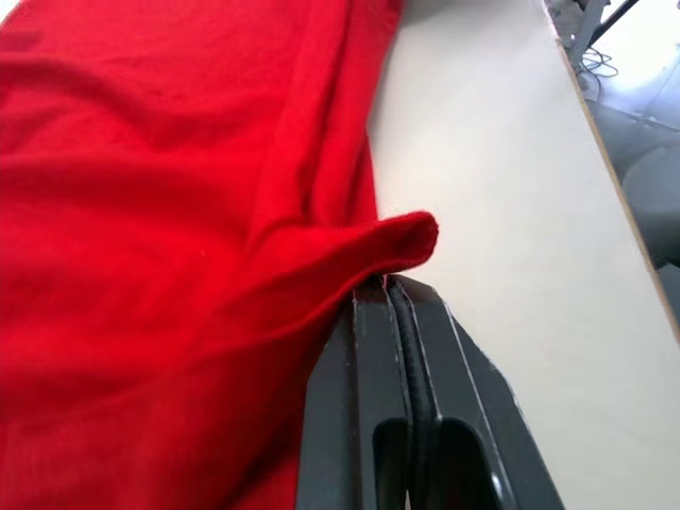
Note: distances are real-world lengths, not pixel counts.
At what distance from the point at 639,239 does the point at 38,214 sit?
0.732ft

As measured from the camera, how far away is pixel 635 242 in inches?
5.74

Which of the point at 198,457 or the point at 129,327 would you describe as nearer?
the point at 198,457

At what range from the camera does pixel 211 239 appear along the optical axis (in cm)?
14.8

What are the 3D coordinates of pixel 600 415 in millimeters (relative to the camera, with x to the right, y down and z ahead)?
(72, 45, 113)

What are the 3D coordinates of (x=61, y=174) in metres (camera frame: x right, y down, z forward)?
(-0.111, -0.031, 0.166)

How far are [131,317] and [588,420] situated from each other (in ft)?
0.452

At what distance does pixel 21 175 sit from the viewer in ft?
0.545

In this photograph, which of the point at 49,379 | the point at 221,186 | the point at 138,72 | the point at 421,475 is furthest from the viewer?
the point at 138,72

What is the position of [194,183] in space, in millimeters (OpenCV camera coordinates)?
(-54, -27, 159)

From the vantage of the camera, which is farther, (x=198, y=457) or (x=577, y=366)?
(x=577, y=366)

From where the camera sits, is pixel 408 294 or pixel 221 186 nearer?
pixel 408 294

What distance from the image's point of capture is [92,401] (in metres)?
0.116

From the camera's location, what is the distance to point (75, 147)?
0.572ft

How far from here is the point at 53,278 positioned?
0.463 feet

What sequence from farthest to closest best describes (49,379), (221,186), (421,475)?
(221,186) → (49,379) → (421,475)

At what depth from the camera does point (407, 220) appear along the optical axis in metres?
0.081

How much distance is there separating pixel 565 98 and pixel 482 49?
55mm

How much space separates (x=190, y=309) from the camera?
133 millimetres

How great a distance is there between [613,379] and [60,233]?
19.1 cm

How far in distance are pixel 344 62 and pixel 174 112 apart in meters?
0.080

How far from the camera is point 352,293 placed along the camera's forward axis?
0.076 m
